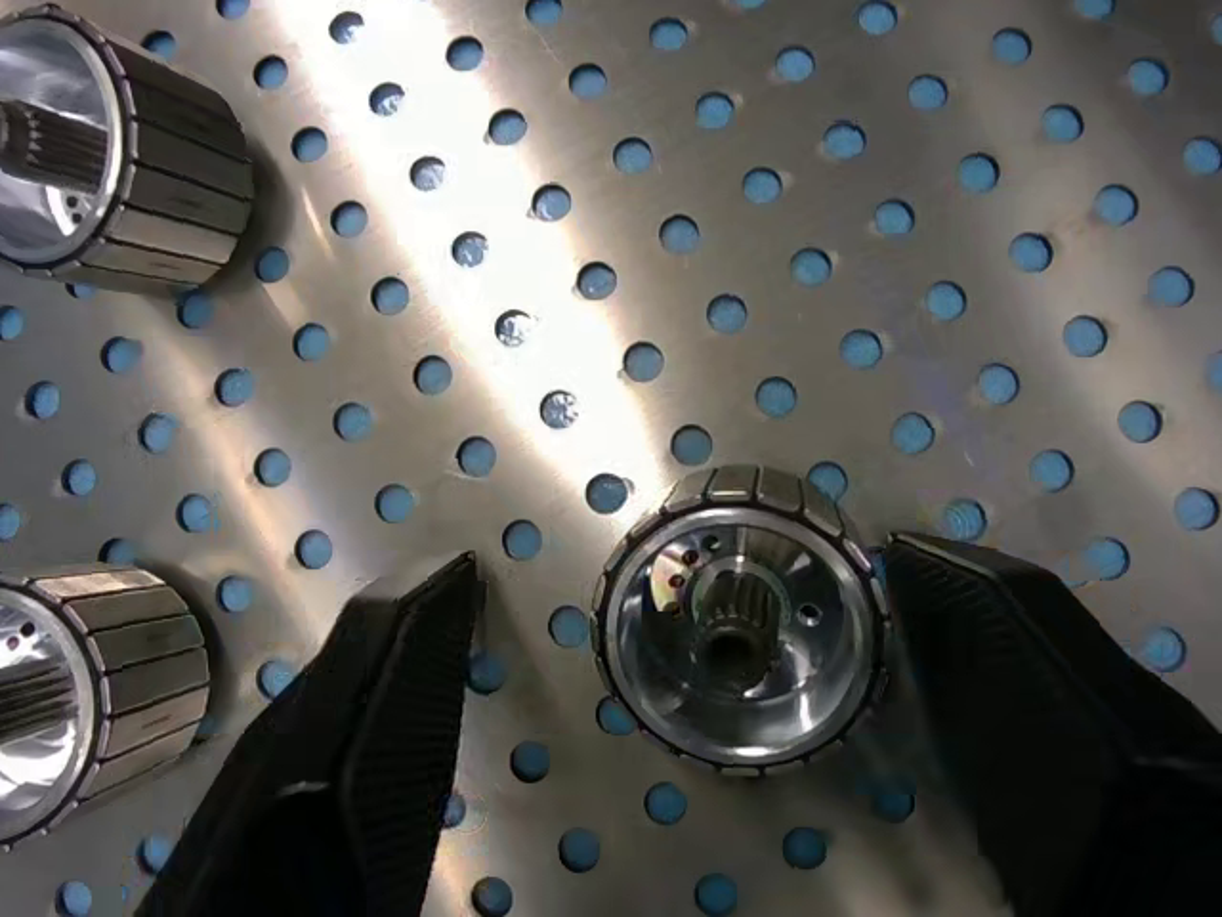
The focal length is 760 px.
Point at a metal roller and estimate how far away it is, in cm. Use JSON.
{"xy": [125, 163], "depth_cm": 10.2}
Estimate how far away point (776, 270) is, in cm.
11.3
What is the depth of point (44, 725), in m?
0.104
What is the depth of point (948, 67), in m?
0.113
